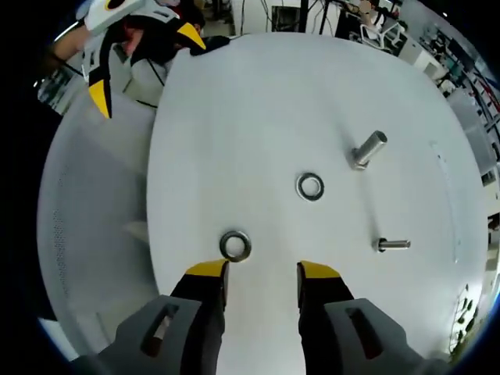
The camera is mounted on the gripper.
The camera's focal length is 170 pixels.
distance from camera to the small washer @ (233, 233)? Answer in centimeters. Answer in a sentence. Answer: The depth of the small washer @ (233, 233) is 18 centimeters.
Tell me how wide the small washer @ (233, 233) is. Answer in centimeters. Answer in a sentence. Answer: The small washer @ (233, 233) is roughly 3 centimeters across.
